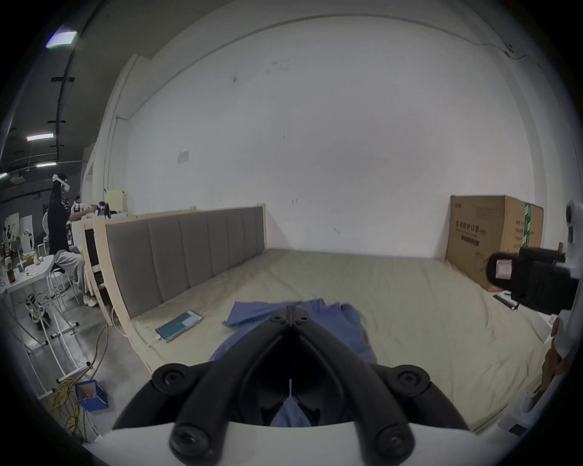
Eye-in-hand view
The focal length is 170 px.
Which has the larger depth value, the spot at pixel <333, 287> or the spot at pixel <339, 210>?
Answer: That's the spot at pixel <339, 210>.
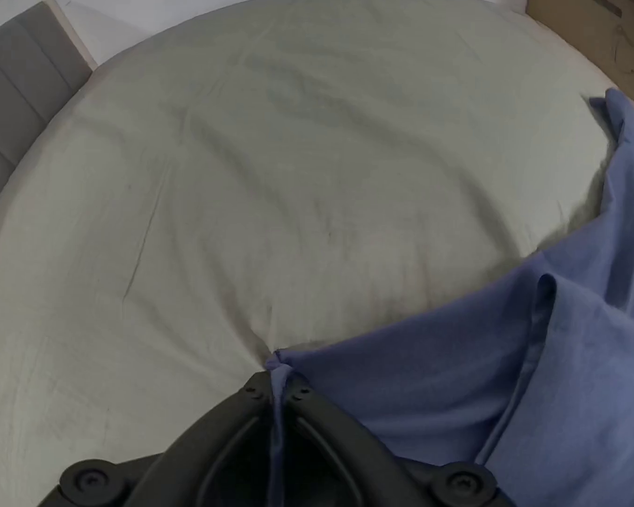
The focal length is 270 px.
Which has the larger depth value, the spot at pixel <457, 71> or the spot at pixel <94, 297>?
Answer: That's the spot at pixel <457, 71>.
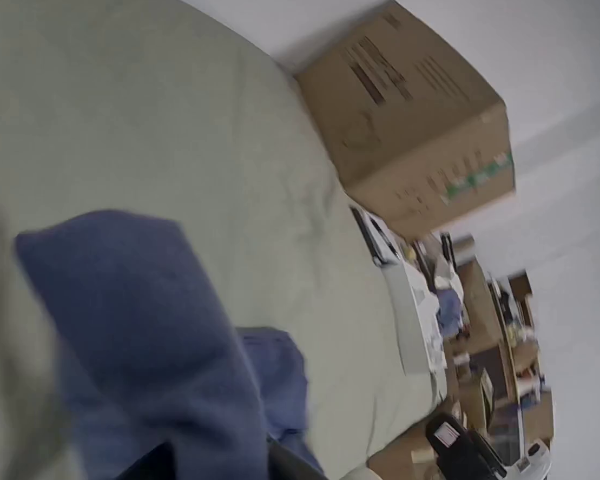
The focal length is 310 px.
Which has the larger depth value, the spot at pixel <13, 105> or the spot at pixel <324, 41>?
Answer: That's the spot at pixel <324, 41>.
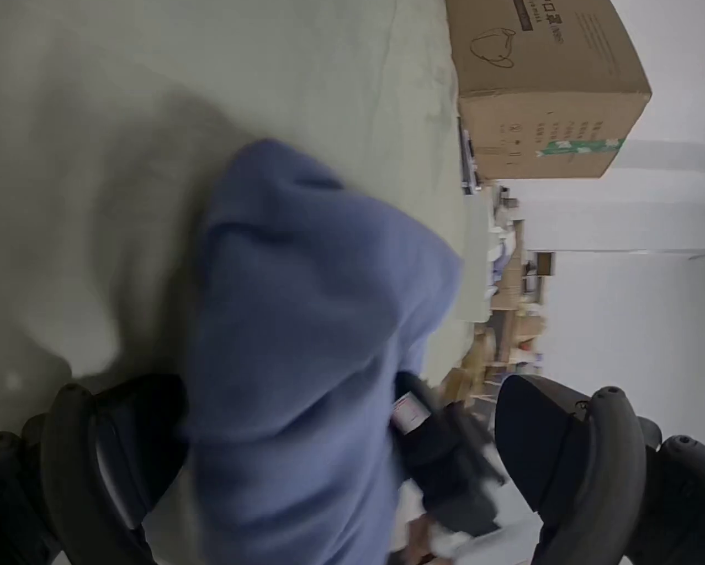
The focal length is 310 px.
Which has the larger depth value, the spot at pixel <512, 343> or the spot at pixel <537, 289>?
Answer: That's the spot at pixel <537, 289>.
